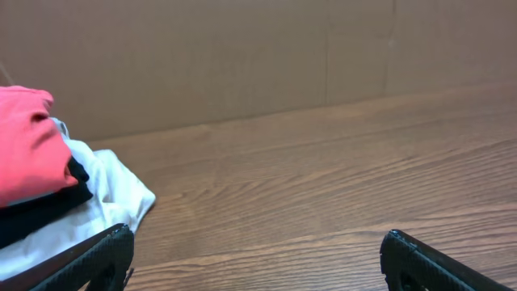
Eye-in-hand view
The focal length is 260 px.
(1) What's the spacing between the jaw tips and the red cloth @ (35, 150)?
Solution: It's 254 millimetres.
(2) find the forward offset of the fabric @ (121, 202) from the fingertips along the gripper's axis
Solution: 203 millimetres ahead.
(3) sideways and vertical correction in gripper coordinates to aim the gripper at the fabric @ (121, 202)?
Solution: To line the gripper up with the fabric @ (121, 202) in its own frame, it should move 180 millimetres left and 143 millimetres down.
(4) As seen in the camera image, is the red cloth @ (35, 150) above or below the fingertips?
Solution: The red cloth @ (35, 150) appears above the fingertips in the camera image.
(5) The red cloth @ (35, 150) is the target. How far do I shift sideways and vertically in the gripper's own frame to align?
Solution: Move the gripper 207 millimetres left and 37 millimetres down.
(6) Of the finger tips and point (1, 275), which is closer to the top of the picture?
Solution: The finger tips are closer to the top edge than point (1, 275).
